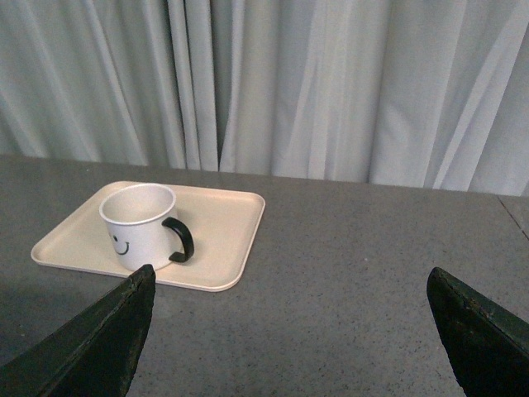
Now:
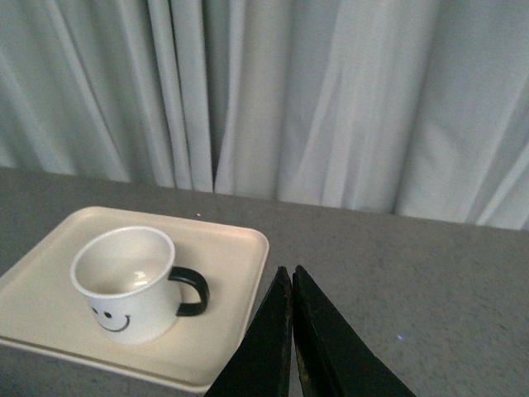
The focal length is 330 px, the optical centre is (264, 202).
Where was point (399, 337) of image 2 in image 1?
[365, 259]
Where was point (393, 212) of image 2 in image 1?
[367, 182]
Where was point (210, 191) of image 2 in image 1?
[216, 170]
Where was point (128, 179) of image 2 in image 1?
[147, 163]
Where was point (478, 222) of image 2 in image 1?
[433, 186]
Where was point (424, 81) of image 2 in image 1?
[381, 72]
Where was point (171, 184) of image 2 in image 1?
[183, 166]
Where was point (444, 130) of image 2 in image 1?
[398, 108]
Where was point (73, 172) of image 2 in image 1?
[100, 160]
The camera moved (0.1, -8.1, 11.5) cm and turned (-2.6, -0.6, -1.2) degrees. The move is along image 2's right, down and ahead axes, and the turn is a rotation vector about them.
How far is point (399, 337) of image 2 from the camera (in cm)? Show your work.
Match in image 1: (365, 259)
Lens distortion: small
Without the rotation = (365, 259) rotated by (2.6, 0.6, 1.2) degrees = (367, 246)
Disparity in y = 246 - 337 = -91 px
Pixels from centre = 246 - 202 = 44 px
Depth = (focal length * move down - pixels from centre * move ahead) / disparity = (330 * (-8.1) - 44 * 11.5) / (-91) = (-2673 - 506) / (-91) = -3179 / (-91) = 34.9 cm
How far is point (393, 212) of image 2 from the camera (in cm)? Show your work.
Match in image 1: (367, 182)
Lens distortion: small
Without the rotation = (367, 182) rotated by (2.6, 0.6, 1.2) degrees = (372, 169)
Disparity in y = 169 - 212 = -43 px
Pixels from centre = 169 - 202 = -33 px
Depth = (focal length * move down - pixels from centre * move ahead) / disparity = (330 * (-8.1) - (-33) * 11.5) / (-43) = (-2673 - (-379.5)) / (-43) = -2293.5 / (-43) = 53.3 cm
